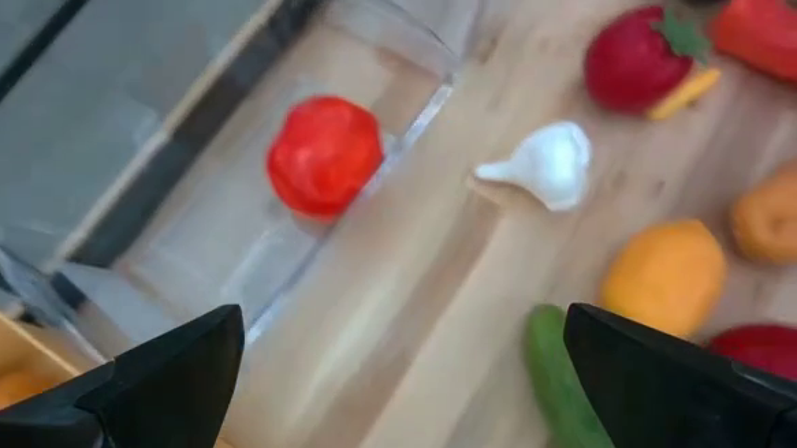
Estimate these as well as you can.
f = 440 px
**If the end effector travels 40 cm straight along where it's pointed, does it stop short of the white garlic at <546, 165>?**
nope

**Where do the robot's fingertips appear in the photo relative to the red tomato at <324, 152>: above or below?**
below

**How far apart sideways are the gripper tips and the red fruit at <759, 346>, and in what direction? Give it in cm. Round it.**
right 20 cm

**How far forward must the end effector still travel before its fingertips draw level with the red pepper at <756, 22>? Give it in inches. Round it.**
10 in

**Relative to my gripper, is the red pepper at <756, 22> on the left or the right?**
right

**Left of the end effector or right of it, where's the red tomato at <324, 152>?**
left

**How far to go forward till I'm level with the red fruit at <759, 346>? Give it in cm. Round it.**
11 cm

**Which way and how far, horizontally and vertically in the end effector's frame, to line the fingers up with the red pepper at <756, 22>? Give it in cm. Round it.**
right 26 cm, up 10 cm

